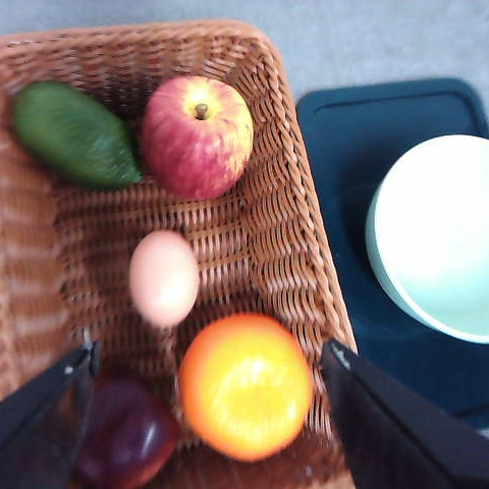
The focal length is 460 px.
**What's the real length of the pale egg @ [163, 276], longest dimension?
1: 2.4 inches 2: 1.2 inches**
1: 2.4 inches

**Let's figure out how wide the apple @ [199, 138] is.
1: 3.9 inches 2: 2.7 inches**
2: 2.7 inches

**Give me the width of the green avocado @ [74, 136], please.
1: 0.6 inches 2: 3.3 inches 3: 1.9 inches 4: 1.1 inches**
3: 1.9 inches

**I'd like to know the width of the pale egg @ [163, 276].
1: 1.1 inches 2: 1.7 inches**
2: 1.7 inches

**Is the pale egg @ [163, 276] nearer to the camera than the dark purple fruit @ [125, 433], or the other way round?
1: the pale egg 2: the dark purple fruit**
2: the dark purple fruit

